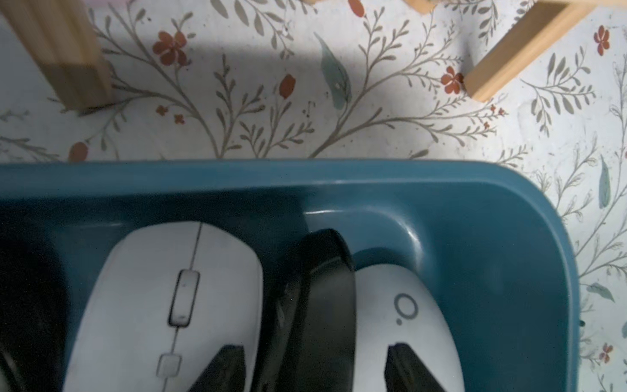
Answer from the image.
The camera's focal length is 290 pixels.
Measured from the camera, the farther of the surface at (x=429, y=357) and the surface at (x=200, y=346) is the surface at (x=429, y=357).
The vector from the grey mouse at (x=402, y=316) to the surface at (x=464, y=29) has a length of 0.142 m.
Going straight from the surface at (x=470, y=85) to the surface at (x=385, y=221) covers 0.080 m.
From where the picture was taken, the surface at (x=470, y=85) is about 0.149 m away.
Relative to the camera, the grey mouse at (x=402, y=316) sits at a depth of 0.119 m.
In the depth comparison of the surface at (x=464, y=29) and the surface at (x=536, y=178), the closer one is the surface at (x=464, y=29).
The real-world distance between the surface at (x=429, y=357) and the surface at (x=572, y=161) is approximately 0.165 m.
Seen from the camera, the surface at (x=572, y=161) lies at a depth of 0.189 m.
